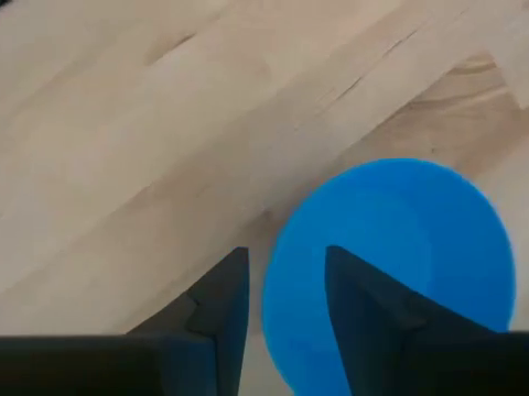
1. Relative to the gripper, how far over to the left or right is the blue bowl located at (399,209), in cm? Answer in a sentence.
Centering the tool tip on the blue bowl located at (399,209) calls for a sideways translation of 5.7 centimetres right.
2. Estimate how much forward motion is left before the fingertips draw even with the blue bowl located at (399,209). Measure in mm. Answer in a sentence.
Looking down the gripper's axis, the fingertips are behind the blue bowl located at (399,209) by 61 millimetres.
